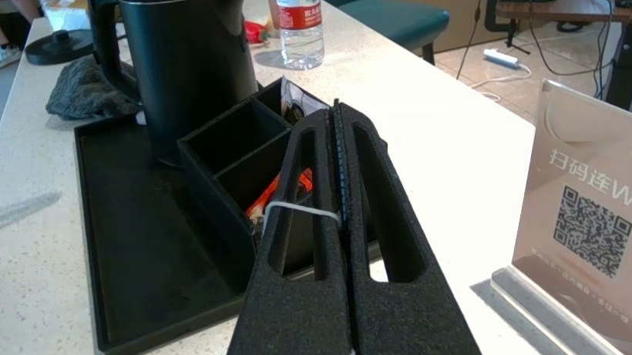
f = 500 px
The spot at pixel column 458, row 8 or the spot at pixel column 494, row 109: which one is farther away from the camera? Answer: spot at pixel column 458, row 8
Which is the far one, the spot at pixel column 210, row 280 or the spot at pixel column 18, row 194? Answer: spot at pixel column 18, row 194
Give me the range from the camera to the spot at pixel column 202, row 300. Use millimeters. No need to be exact. Digits only. Answer: 387
